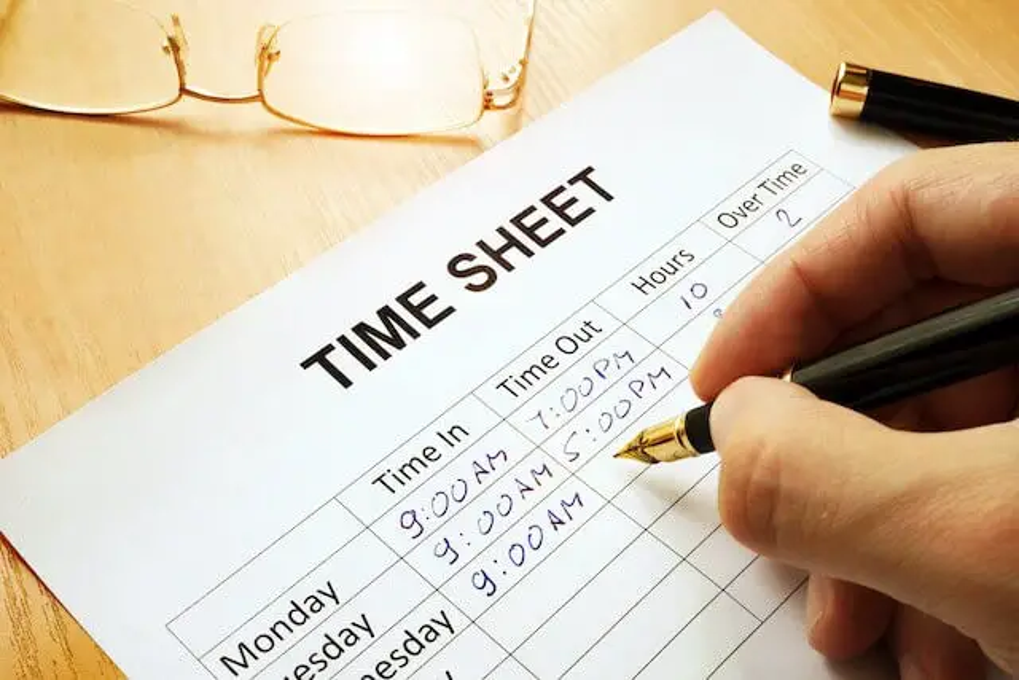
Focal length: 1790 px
> From the camera's point of view, which is nearer: the eyeglass nose bridge at (182, 69) or the gold pen nib at (659, 443)?
The gold pen nib.
> How far away from the viewer does the spot at pixel (370, 535) sit (centimeters)?
About 37.2 cm.
> Estimate the real-world distance between the gold pen nib at (659, 443) and the eyeglass nose bridge at (182, 69). Measure in centimeters.
About 15.9 cm.
